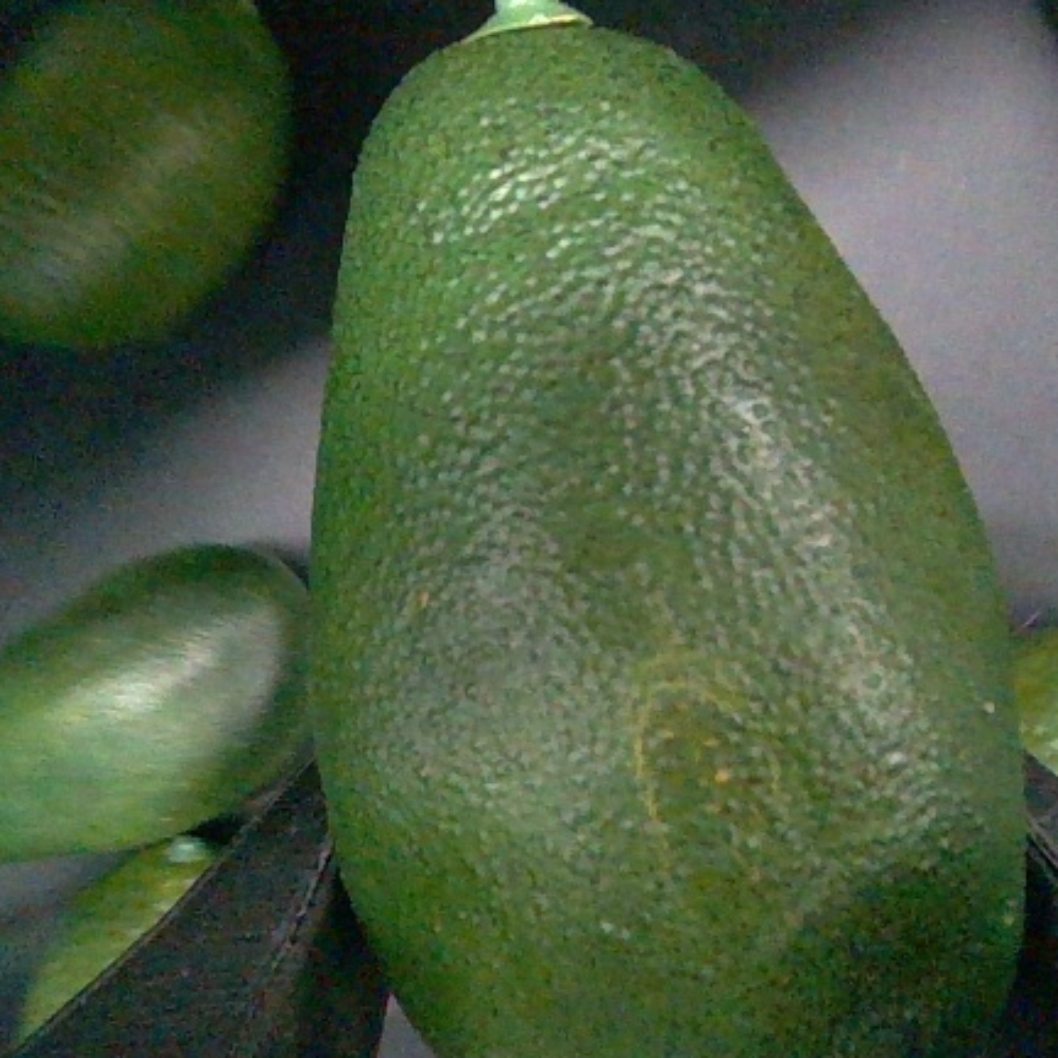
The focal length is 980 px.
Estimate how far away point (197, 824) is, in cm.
20.4
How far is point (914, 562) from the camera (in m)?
0.06
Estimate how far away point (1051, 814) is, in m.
0.07
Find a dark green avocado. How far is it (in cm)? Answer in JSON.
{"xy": [660, 589], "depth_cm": 5.9}
